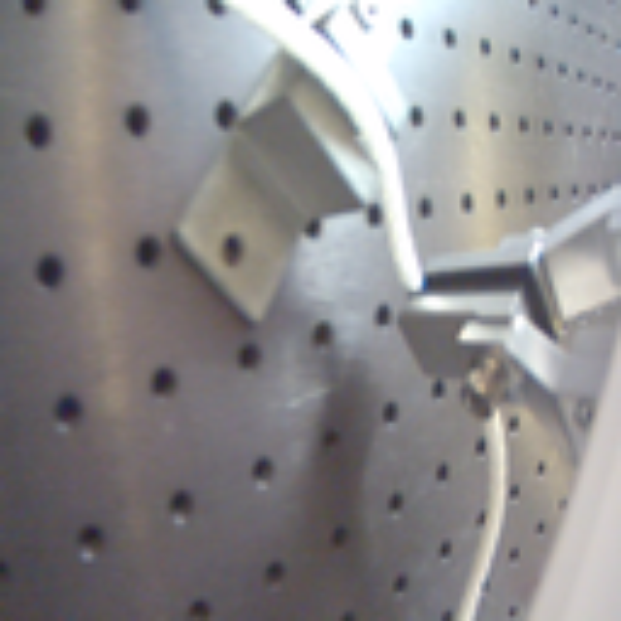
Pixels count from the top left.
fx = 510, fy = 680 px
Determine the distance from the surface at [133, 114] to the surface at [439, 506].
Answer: 14.4 cm
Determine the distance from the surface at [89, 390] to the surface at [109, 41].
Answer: 6.3 cm
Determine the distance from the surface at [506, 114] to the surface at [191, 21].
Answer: 14.1 cm
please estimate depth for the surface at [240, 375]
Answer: 13.3 cm
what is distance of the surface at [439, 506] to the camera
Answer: 18.1 cm
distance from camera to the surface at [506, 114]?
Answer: 20.3 cm
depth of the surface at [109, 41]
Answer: 10.9 cm
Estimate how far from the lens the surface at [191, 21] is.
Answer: 12.1 cm
